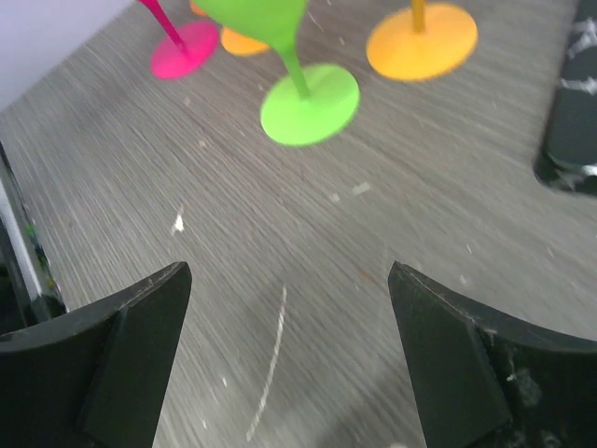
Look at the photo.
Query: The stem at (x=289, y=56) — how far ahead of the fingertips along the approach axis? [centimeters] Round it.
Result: 14 centimeters
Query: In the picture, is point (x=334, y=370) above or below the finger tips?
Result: below
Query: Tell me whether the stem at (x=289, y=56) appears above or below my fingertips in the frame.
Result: above
